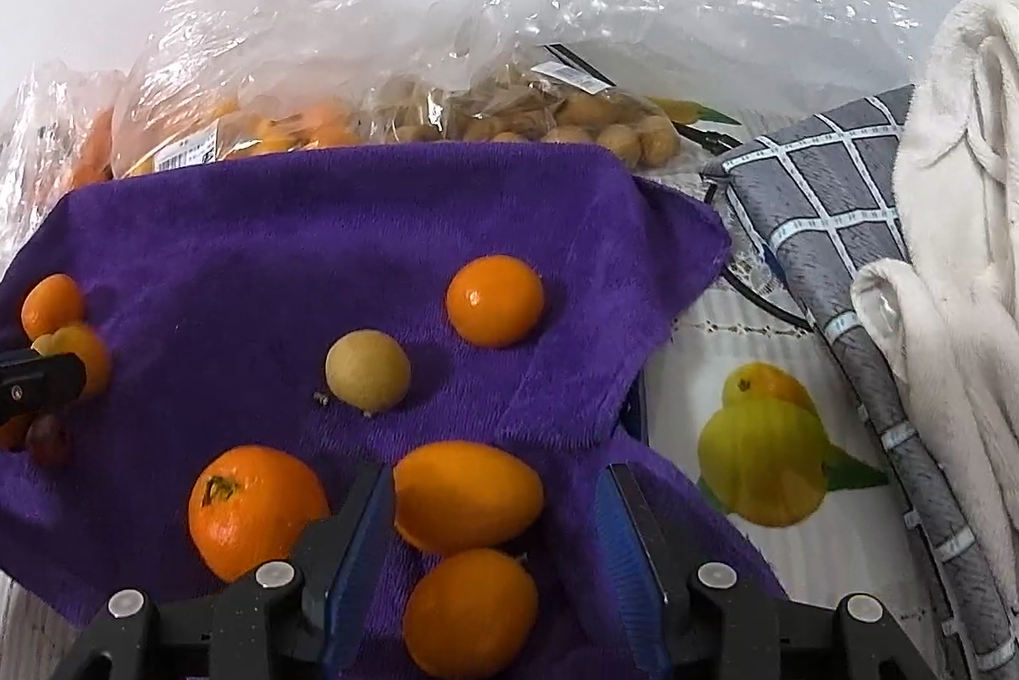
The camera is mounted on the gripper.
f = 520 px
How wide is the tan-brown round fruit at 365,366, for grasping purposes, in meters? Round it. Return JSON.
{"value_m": 0.03}

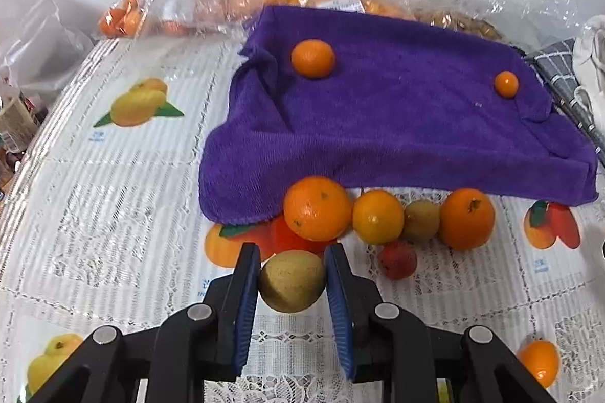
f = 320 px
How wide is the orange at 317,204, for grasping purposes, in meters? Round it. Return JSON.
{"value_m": 0.04}

